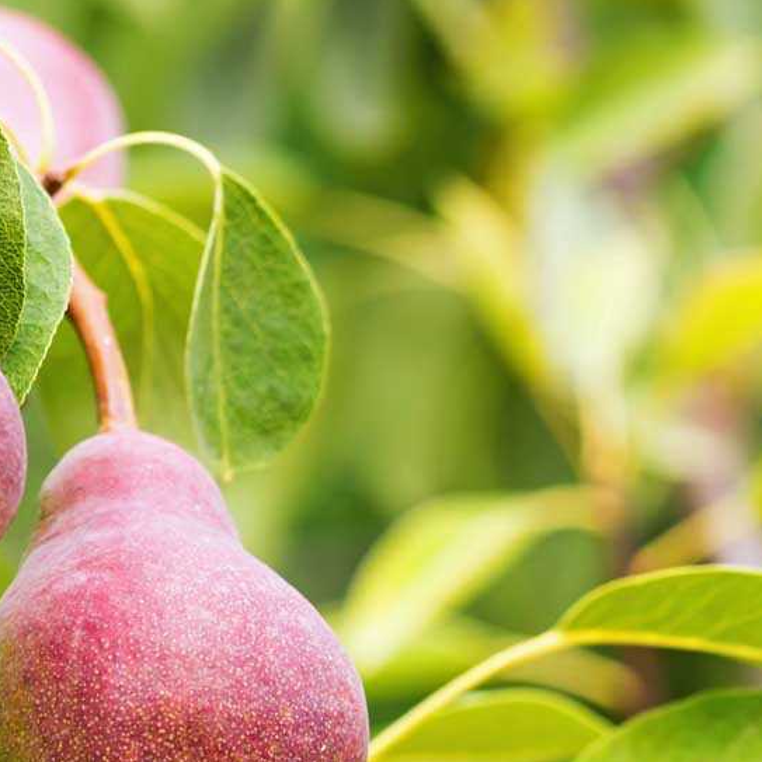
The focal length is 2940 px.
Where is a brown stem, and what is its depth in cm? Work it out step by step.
Location: (101, 351)
Opposite edges: (75, 263), (124, 430)
Apparent size = sqrt((124 - 75)^2 + (430 - 263)^2) = 174 px
Physical size: about 3.2 cm
Distance = focal length * physical size / apparent size = 2940 * 3.2 / 174 = 54.1 cm
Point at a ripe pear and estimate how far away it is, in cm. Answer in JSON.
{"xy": [157, 706], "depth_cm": 45.6}
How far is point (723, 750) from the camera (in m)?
0.612
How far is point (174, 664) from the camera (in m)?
0.459
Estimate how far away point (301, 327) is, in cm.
57.7
